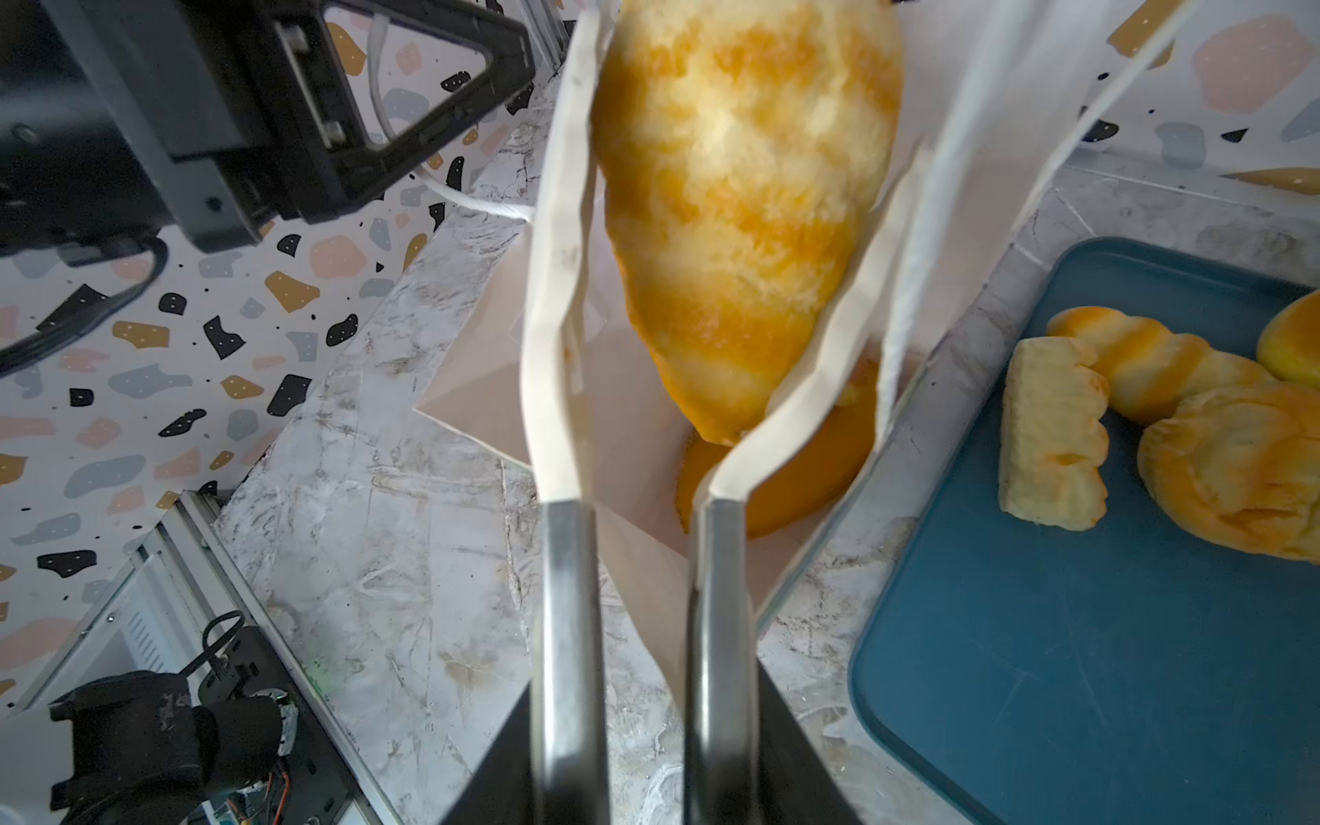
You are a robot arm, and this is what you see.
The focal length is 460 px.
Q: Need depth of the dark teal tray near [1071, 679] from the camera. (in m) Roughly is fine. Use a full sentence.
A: Relative to the camera, the dark teal tray near [1071, 679] sits at a depth of 0.27 m.
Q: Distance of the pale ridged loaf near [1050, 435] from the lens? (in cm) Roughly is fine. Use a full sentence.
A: In this image, the depth of the pale ridged loaf near [1050, 435] is roughly 27 cm.
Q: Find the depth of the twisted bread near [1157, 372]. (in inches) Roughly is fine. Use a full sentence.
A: The distance between the lens and the twisted bread near [1157, 372] is 11 in.
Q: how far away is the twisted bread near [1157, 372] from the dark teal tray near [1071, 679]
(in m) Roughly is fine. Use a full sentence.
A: The real-world distance between the dark teal tray near [1071, 679] and the twisted bread near [1157, 372] is approximately 0.18 m.
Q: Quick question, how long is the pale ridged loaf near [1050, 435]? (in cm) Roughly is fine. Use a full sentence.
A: Along its longest axis, the pale ridged loaf near [1050, 435] measures 11 cm.
